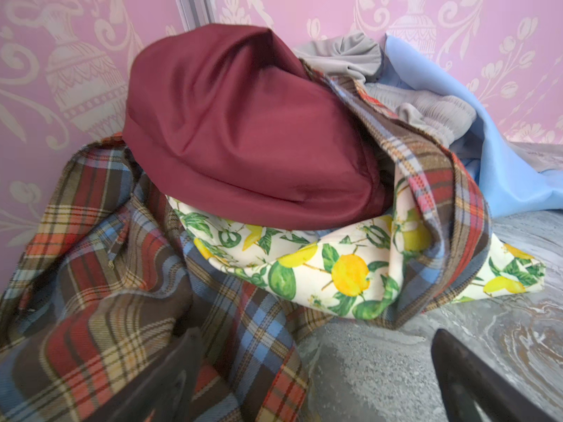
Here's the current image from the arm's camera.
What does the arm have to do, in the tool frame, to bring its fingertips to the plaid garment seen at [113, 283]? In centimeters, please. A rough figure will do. 17 to the left, then 5 down, then 9 forward
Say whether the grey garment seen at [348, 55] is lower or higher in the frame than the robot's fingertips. higher
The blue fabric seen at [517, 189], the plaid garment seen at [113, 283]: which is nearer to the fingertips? plaid garment
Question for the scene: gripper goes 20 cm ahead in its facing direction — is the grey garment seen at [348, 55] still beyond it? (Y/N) Y
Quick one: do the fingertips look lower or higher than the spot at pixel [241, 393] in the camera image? higher
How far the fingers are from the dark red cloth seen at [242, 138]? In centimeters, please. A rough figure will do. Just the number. 12
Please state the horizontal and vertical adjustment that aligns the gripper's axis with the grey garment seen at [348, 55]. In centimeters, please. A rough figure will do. 5 to the right, then 12 up
